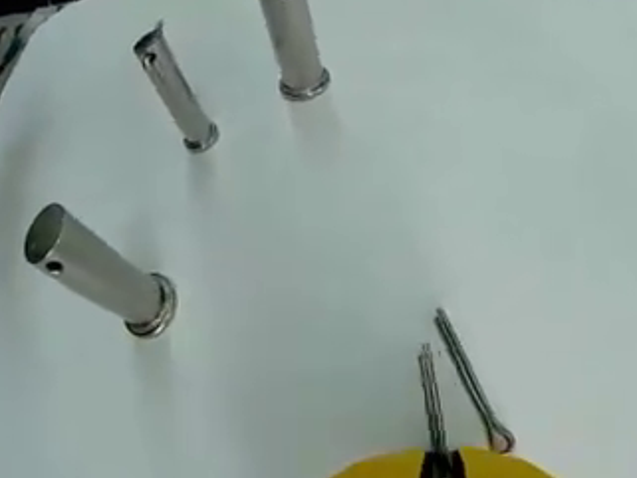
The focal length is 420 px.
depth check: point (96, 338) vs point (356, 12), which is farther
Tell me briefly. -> Point (356, 12) is the more distant one.
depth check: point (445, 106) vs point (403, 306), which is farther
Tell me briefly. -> Point (445, 106) is the more distant one.
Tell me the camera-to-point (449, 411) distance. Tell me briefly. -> 12.0 centimetres from the camera.
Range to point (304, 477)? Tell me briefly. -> The camera is 12.0 centimetres from point (304, 477).
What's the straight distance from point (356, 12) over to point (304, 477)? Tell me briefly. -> I get 24.2 centimetres.
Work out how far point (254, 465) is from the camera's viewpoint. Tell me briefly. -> 12.5 centimetres from the camera.
